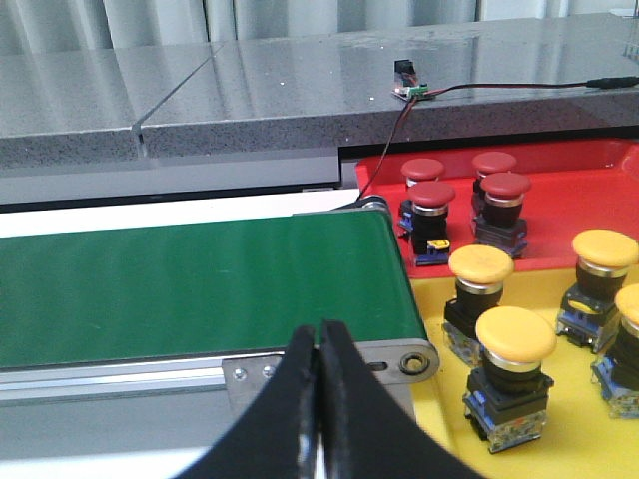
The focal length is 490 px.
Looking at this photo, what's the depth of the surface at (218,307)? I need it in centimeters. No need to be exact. Maybe 30 centimeters.
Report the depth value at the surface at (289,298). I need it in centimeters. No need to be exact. 30 centimeters.
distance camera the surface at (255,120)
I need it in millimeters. The camera is 541 millimeters from the surface at (255,120).
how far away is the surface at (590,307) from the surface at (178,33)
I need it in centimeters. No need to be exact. roughly 107 centimeters
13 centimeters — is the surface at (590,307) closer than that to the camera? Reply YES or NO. NO
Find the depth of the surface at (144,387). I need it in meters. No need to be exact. I'd say 0.27 meters.
